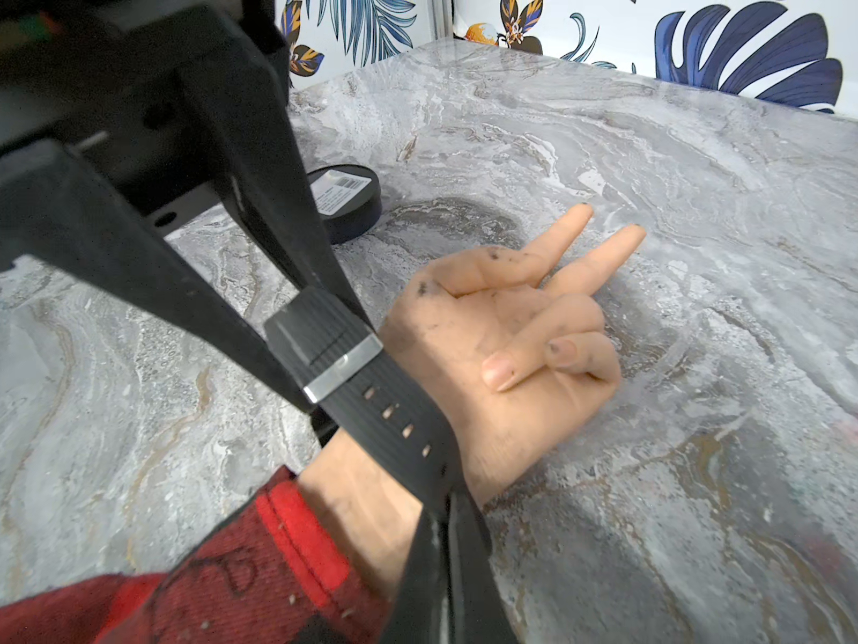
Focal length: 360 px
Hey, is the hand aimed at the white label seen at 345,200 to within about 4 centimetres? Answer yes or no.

No.

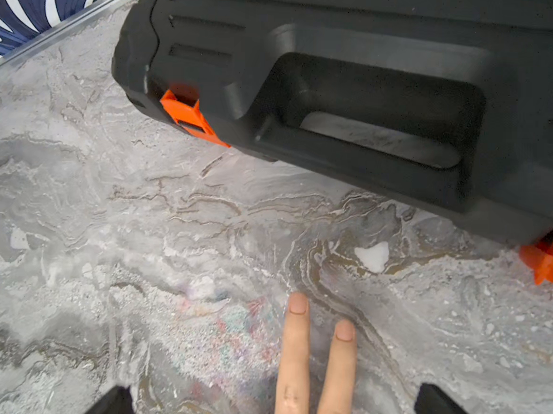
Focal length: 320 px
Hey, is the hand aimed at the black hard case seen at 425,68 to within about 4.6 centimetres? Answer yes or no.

No.

